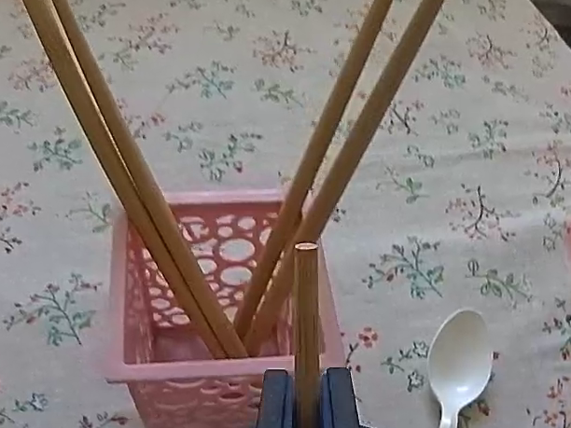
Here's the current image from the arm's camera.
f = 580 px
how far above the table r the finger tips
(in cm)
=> 14.9
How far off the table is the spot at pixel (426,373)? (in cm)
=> 0.0
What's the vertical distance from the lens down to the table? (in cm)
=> 27.3
